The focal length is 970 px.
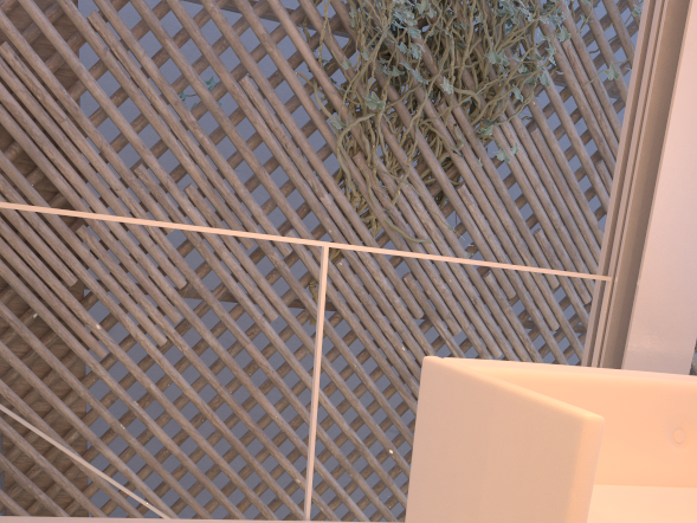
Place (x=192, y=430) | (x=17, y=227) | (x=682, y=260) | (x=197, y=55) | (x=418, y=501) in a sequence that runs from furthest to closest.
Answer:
(x=197, y=55) → (x=192, y=430) → (x=17, y=227) → (x=682, y=260) → (x=418, y=501)

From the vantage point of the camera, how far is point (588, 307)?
3813 millimetres

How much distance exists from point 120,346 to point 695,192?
6.08 feet

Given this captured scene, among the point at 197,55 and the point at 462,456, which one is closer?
the point at 462,456

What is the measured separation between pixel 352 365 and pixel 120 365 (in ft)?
5.15

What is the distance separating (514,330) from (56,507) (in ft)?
5.55

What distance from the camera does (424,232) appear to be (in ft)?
11.4

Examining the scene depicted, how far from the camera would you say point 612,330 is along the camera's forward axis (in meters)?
1.97

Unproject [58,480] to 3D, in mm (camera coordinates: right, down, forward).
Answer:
(-891, 634, 3026)

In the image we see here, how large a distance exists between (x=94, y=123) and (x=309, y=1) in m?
0.70

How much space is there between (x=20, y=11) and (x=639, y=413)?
220 centimetres

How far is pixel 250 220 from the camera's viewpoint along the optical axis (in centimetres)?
324

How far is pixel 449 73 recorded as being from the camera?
3.46m

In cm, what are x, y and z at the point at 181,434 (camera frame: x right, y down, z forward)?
(-54, 53, 323)

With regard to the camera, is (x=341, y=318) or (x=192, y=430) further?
(x=341, y=318)

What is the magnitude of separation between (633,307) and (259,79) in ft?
5.39

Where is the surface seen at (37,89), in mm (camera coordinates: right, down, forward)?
(-808, -400, 3004)

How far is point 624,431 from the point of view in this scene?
1449mm

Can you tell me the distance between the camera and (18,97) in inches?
118

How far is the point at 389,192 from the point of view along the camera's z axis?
11.2ft

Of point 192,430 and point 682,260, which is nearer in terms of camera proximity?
point 682,260

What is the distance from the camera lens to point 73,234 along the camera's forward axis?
3.05m

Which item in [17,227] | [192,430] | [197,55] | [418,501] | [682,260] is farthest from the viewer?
[197,55]
